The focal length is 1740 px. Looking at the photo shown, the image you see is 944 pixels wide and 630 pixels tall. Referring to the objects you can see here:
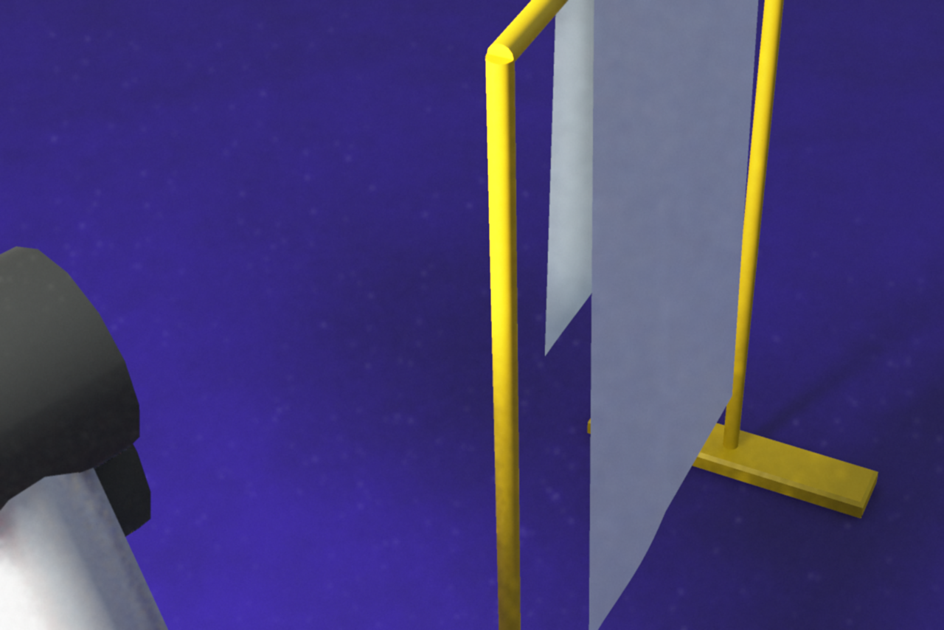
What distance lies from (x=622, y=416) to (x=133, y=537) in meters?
0.35

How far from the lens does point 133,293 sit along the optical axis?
3.619 ft

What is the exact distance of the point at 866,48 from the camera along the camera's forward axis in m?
1.31

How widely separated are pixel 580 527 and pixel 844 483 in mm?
145

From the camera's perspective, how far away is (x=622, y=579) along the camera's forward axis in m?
0.77

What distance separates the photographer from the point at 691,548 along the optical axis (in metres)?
0.93

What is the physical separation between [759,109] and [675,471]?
0.577 ft

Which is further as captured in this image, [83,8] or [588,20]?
[83,8]

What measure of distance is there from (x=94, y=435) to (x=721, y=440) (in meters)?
0.56

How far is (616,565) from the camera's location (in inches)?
29.66

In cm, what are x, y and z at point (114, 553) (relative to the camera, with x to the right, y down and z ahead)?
(-10.0, 6.7, 48.7)

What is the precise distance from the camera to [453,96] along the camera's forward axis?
127.0 cm

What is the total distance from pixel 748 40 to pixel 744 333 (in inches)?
8.74

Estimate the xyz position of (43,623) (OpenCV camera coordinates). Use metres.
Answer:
(-0.117, 0.084, 0.475)

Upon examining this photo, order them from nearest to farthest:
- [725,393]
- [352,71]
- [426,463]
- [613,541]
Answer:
[613,541]
[725,393]
[426,463]
[352,71]

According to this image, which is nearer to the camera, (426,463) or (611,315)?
(611,315)

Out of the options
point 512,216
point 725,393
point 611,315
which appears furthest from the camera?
point 725,393

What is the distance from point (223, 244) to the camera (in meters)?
1.14

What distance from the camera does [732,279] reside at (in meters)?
0.81

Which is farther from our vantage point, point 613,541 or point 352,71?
point 352,71

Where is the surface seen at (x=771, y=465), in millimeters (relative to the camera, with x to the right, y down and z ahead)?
(164, 83, 955)

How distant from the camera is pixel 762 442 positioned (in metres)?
0.97

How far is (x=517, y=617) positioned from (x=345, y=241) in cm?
51.1
